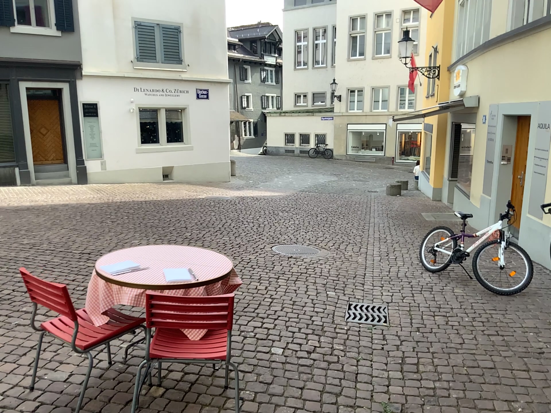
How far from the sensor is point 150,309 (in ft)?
7.27

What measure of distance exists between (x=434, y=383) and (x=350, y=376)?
1.75 ft

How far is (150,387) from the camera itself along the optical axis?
107 inches

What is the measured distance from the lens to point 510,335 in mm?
3727

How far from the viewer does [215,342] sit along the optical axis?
2.33 m

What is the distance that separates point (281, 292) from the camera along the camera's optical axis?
4727 mm

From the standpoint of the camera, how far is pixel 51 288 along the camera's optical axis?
93.5 inches

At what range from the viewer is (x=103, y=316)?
2.51 metres

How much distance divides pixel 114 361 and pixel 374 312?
7.73 ft

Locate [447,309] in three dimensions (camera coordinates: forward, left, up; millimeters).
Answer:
(4352, -1677, -978)

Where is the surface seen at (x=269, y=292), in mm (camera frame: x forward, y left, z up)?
(4703, 19, -881)

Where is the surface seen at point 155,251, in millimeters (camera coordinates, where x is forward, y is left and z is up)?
(2973, 751, -292)

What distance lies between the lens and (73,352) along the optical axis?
309 cm

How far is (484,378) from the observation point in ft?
9.90
